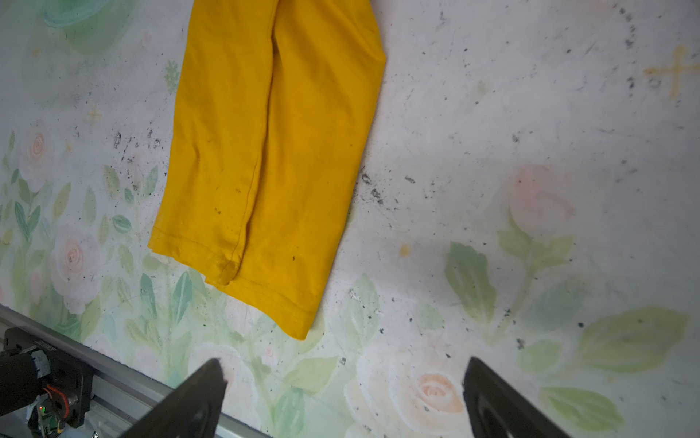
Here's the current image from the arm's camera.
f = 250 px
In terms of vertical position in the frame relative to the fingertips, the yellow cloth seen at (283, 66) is further up.
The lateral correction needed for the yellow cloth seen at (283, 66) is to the left.
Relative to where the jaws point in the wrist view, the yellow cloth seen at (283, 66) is 11.1 cm up.
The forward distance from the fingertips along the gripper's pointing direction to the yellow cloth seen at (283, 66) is 19.2 cm.
